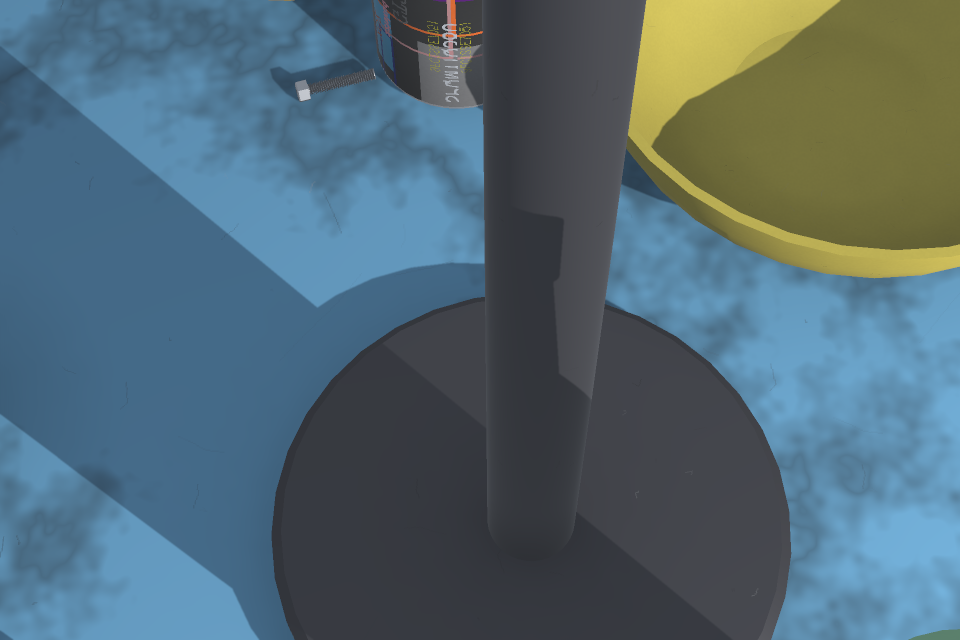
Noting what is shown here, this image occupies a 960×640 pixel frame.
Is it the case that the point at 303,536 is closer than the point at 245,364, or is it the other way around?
the point at 303,536

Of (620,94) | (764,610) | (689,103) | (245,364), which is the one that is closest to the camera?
(620,94)

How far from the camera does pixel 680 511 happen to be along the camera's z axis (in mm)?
437

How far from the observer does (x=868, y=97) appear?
0.509 metres

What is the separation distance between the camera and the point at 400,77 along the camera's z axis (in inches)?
19.87

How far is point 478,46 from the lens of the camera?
480 mm

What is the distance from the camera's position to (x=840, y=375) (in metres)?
0.470

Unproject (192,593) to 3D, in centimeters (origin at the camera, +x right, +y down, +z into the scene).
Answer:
(-8.0, 7.6, 44.2)

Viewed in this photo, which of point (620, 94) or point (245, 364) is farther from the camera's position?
point (245, 364)

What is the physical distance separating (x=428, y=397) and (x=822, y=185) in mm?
143

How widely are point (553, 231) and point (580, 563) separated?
0.180 metres

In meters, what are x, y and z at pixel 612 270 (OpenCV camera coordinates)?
(0.040, -0.015, 0.486)

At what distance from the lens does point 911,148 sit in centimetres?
50.0

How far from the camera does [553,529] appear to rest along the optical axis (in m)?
0.411

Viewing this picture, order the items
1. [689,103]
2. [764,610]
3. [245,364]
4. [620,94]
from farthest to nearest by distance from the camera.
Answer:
[689,103] → [245,364] → [764,610] → [620,94]

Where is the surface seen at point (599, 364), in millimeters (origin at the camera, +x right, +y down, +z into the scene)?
(34, 13, 457)

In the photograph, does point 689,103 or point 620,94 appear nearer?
point 620,94

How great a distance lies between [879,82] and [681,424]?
0.142 m

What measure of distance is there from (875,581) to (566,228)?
216 millimetres

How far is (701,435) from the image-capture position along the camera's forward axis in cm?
44.7

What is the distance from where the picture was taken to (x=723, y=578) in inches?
16.85

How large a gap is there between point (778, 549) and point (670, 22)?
0.578ft

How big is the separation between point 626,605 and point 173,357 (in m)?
0.154
